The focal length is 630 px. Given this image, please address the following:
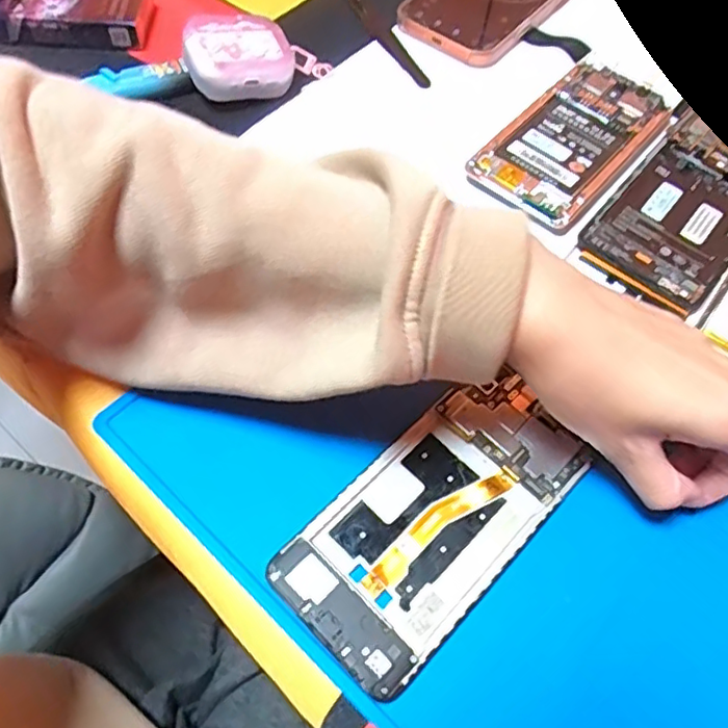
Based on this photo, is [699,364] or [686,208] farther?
[686,208]

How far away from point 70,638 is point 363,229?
430 mm

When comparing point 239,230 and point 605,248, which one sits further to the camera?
point 605,248

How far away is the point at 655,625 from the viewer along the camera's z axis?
0.846 feet

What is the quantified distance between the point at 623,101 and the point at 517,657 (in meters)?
0.339

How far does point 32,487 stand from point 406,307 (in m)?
0.478

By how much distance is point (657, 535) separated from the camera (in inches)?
10.80

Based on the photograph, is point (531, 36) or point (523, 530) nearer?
point (523, 530)

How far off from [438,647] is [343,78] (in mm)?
352

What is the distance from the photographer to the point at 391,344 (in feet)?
0.705

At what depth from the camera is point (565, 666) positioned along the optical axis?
24.9cm

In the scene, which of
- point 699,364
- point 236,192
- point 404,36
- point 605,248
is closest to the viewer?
point 236,192

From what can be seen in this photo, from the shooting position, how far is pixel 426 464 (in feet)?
0.932

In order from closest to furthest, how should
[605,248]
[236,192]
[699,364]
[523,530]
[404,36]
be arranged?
[236,192] < [699,364] < [523,530] < [605,248] < [404,36]

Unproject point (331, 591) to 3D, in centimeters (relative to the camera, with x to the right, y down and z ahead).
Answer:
(-1.3, 9.1, 25.1)

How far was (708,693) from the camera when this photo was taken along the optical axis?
246 mm

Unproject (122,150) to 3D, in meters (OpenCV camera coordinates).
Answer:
(-0.079, -0.070, 0.206)

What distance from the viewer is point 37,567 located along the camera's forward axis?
0.548m

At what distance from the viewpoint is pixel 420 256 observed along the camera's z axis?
0.686ft

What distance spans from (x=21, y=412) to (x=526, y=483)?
1132mm

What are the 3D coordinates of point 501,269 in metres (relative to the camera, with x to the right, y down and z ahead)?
(0.048, -0.033, 0.217)

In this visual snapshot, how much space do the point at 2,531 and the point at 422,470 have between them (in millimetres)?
410

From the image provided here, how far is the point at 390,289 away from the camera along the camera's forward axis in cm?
20.8
